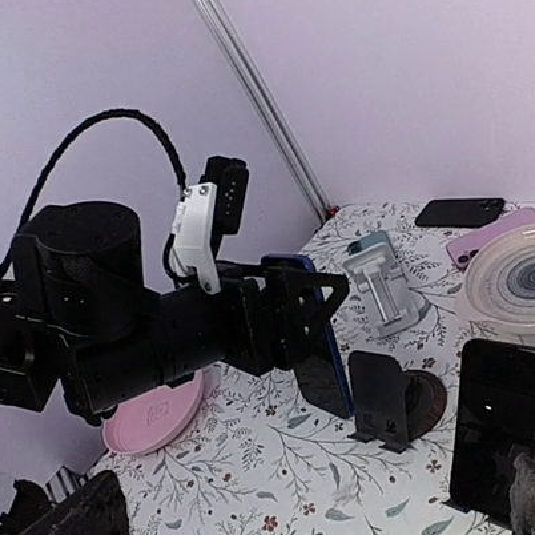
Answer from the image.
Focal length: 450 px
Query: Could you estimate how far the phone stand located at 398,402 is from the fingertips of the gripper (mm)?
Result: approx. 340mm
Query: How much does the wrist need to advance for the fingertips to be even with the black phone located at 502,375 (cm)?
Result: approx. 18.0cm
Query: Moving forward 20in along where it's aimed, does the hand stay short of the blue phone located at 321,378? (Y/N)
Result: N
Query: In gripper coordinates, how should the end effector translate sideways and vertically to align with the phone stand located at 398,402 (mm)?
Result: right: 81mm / down: 207mm
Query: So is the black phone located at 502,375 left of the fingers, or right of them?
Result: right
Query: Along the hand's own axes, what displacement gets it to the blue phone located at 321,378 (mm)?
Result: right: 7mm / down: 164mm / forward: 244mm
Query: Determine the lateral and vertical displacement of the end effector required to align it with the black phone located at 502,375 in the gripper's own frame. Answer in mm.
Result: right: 138mm / down: 116mm
